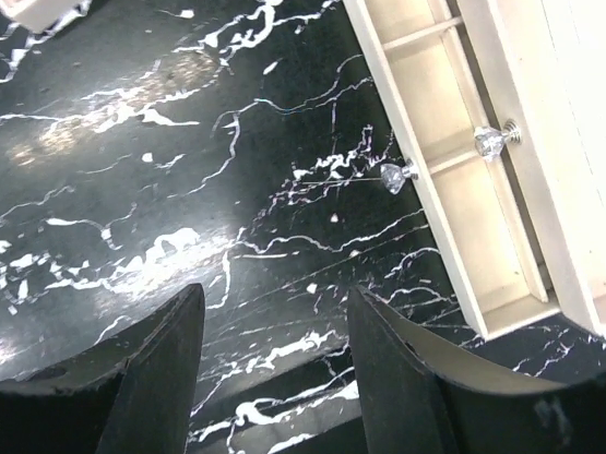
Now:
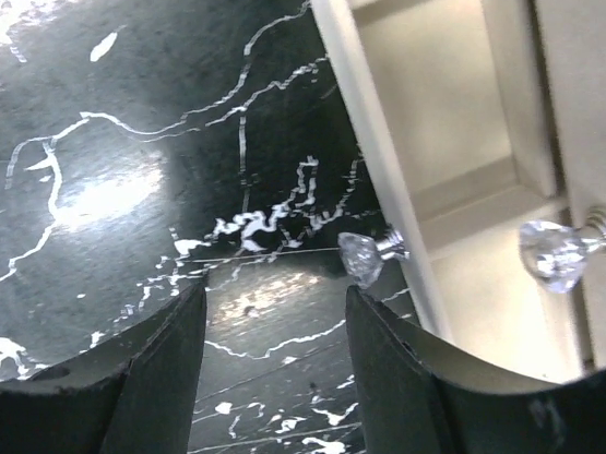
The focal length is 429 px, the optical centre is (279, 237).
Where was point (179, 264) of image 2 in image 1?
[294, 184]
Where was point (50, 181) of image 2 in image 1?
[233, 134]
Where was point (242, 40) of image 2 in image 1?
[336, 65]
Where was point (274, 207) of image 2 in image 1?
[349, 152]
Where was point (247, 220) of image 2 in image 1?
[334, 159]
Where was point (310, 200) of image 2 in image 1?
[368, 149]
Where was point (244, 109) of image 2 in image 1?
[335, 99]
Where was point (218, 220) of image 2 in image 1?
[318, 159]
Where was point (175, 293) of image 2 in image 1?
[290, 203]
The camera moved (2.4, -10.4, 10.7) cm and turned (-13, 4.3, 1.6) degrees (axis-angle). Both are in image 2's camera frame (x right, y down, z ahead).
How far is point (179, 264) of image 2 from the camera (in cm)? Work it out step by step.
In image 1: (294, 184)
Lens distortion: small
With the camera's turn undone = (294, 184) rotated by (13, -4.3, -1.6) degrees = (259, 80)
Disparity in y = 80 − 264 = -184 px
Pixels from centre = 80 − 237 = -157 px
Depth = (focal length × move down − pixels from centre × move ahead) / disparity = (429 × (-10.4) − (-157) × 10.7) / (-184) = (-4461.6 − (-1679.9)) / (-184) = -2781.7 / (-184) = 15.1 cm
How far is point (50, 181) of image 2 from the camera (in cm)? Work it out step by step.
In image 1: (233, 134)
Lens distortion: small
With the camera's turn undone = (233, 134) rotated by (13, -4.3, -1.6) degrees = (190, 23)
Disparity in y = 23 − 181 = -158 px
Pixels from centre = 23 − 237 = -214 px
Depth = (focal length × move down − pixels from centre × move ahead) / disparity = (429 × (-10.4) − (-214) × 10.7) / (-158) = (-4461.6 − (-2289.8)) / (-158) = -2171.8 / (-158) = 13.7 cm
